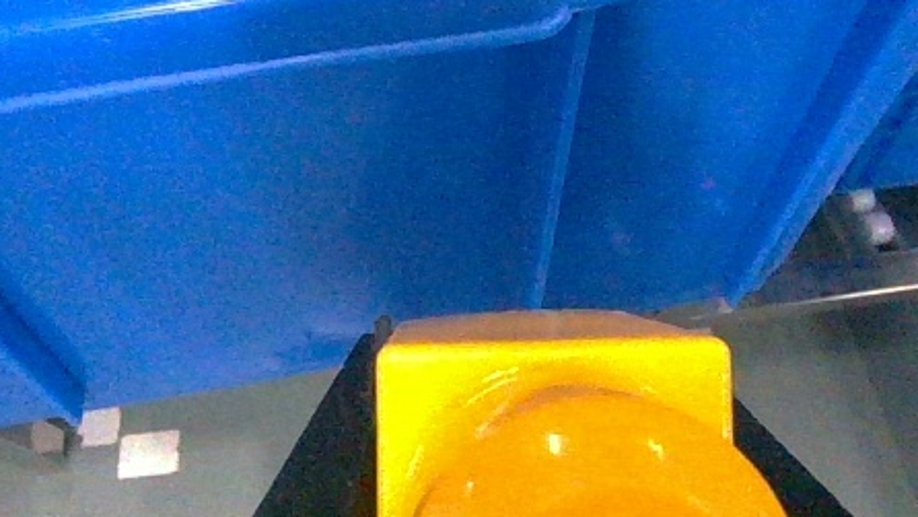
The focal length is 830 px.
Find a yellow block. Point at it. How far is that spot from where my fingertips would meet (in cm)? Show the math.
Where the fingertips would meet: pixel (507, 368), depth ~ 10.0 cm
Yellow block: pixel (571, 501), depth ~ 6.2 cm
Ahead = object depth - fingertip depth = 6.2 - 10.0 = -3.8 cm
Right of the fingertips ~ 0.1 cm
Down from the fingertips ~ 0.1 cm
Straight-line distance = sqrt(ahead**2 + right**2 + down**2) = sqrt((-3.8)**2 + 0.1**2 + 0.1**2) = 3.8 cm
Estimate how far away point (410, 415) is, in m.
0.07
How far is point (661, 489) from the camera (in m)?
0.06
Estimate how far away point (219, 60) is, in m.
0.12
